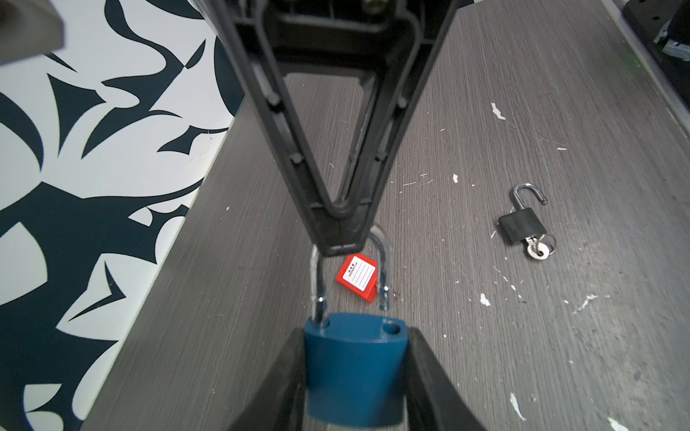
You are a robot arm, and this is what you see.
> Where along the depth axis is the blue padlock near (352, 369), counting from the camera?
8.3 centimetres
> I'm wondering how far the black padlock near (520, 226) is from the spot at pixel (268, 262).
31.5 centimetres
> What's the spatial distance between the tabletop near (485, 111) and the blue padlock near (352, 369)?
35.9 centimetres
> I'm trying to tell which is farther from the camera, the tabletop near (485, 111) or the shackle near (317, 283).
the tabletop
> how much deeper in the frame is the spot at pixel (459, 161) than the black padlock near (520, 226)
7.3 centimetres
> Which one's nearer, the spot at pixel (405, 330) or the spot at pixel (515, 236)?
the spot at pixel (405, 330)
